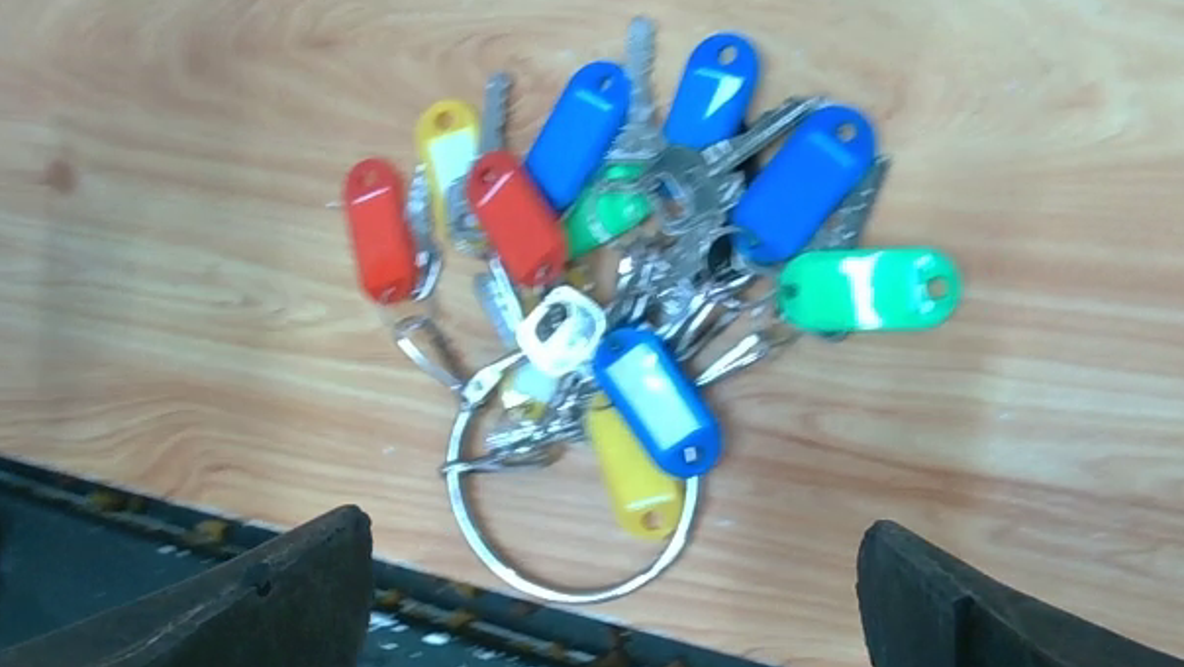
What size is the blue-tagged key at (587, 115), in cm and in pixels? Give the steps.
Physical size ~ 4.4 cm
Opposite edges: (543, 195), (616, 64)
Apparent size = sqrt((616 - 543)**2 + (195 - 64)**2) = 150 px
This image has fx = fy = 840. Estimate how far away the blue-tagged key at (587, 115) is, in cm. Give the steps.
Distance from the camera = focal length * physical size / apparent size = 840 * 4.4 / 150 = 24.6 cm
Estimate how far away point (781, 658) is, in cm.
25.2
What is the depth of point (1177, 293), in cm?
21.4
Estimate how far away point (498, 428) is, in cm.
27.4
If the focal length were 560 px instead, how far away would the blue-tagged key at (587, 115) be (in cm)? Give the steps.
Distance from the camera = focal length * physical size / apparent size = 560 * 4.4 / 150 = 16.4 cm
